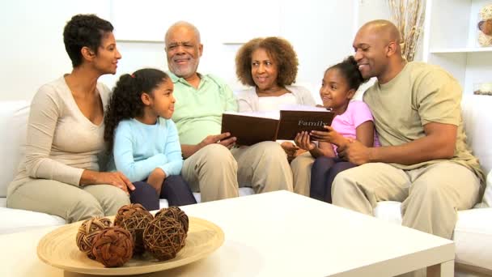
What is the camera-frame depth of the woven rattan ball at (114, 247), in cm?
101.5
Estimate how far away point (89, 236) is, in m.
1.064
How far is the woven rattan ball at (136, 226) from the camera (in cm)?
109.2
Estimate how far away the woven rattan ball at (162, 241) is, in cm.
105.6
